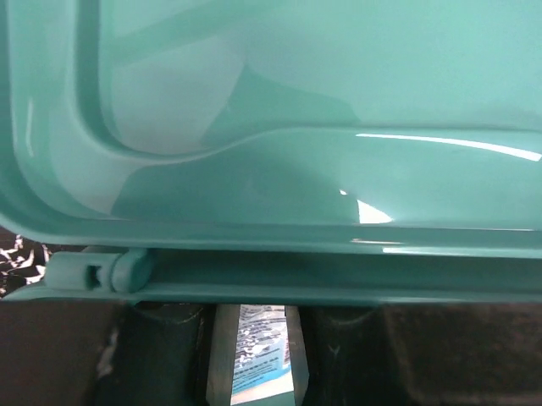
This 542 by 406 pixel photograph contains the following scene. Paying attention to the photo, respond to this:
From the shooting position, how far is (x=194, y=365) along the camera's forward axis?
0.06m

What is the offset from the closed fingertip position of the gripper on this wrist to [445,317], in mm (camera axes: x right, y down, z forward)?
(20, -8, -117)

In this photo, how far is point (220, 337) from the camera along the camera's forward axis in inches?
3.28

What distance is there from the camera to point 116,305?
0.116 feet

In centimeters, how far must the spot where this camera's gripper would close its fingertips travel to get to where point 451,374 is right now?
12.1

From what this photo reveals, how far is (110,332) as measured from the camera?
0.03 meters

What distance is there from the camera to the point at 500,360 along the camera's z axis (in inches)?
1.18

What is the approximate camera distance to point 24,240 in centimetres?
21.2

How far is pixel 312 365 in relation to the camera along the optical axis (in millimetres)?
55

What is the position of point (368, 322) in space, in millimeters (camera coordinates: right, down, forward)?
(11, 12, 34)

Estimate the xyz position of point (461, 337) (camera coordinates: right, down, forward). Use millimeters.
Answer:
(19, 13, 31)

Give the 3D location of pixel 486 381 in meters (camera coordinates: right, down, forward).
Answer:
(0.020, 0.016, 0.029)

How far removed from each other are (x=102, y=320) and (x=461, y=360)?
34 mm

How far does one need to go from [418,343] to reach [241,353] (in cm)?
20.0

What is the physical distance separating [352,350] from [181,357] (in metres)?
0.03

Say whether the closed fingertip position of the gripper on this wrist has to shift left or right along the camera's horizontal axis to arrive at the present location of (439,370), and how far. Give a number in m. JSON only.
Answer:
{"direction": "right", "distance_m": 0.018}

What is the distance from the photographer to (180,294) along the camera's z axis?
0.230ft

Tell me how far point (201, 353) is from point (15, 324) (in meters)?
0.04

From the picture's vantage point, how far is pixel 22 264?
218 mm
